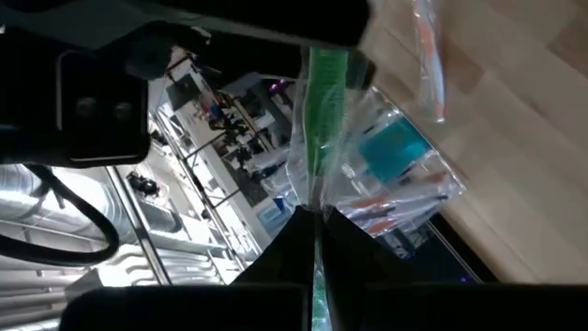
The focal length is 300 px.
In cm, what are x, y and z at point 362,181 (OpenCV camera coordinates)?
(8.4, 2.0, 37.4)

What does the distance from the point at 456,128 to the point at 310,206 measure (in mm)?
270

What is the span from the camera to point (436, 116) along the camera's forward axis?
0.326 metres

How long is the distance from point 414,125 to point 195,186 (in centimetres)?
367.0

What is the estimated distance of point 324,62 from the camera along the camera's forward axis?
0.312 feet

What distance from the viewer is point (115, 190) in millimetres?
2950

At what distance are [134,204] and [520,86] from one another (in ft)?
10.970

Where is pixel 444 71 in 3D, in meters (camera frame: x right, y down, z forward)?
(0.136, -0.085, 0.273)

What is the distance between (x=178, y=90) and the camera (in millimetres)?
3679

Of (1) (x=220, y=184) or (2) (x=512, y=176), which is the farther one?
(1) (x=220, y=184)

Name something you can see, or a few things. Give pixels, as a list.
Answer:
- clear wrapper (321, 118)

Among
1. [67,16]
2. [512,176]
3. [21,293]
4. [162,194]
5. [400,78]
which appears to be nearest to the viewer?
[67,16]

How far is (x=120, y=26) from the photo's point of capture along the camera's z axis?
8.5 cm

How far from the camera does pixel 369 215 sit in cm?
38.3

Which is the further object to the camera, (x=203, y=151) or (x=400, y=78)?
(x=203, y=151)

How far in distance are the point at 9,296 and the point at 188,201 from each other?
1.900 metres

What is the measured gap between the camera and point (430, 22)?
250 mm

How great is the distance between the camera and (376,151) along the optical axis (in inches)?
14.68
